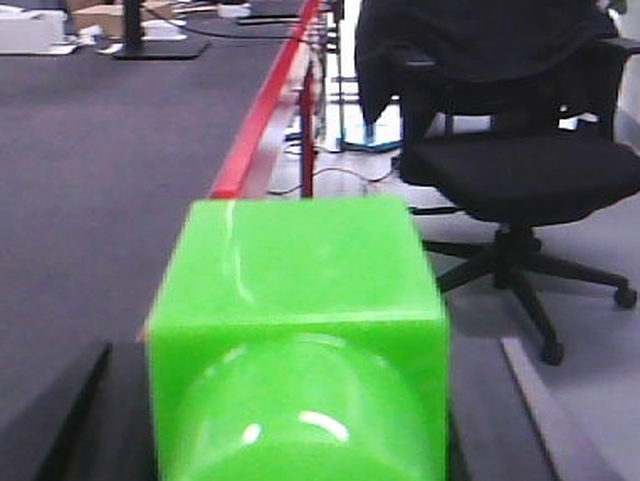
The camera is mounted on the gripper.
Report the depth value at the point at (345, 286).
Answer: approximately 9.6 centimetres
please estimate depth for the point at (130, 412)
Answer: approximately 10.3 centimetres
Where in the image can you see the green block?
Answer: (296, 286)
